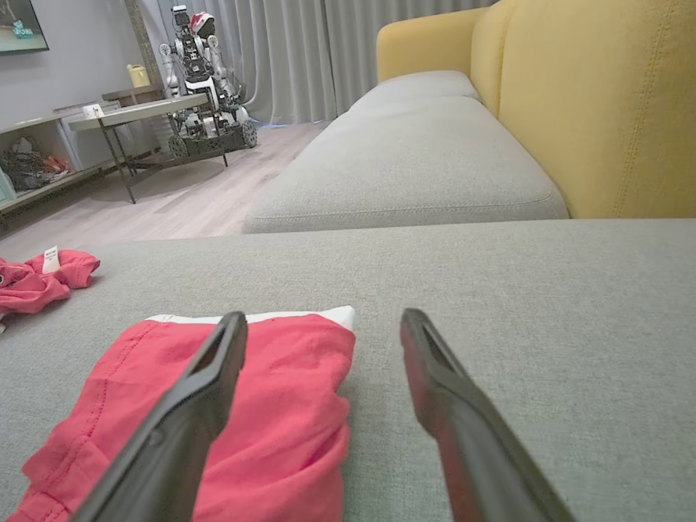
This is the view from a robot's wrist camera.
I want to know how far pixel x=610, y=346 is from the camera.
Around 25.8 centimetres
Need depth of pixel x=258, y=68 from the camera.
Around 322.7 centimetres
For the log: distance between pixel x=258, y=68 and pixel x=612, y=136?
Around 328.9 centimetres
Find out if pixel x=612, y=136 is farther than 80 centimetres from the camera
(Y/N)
N
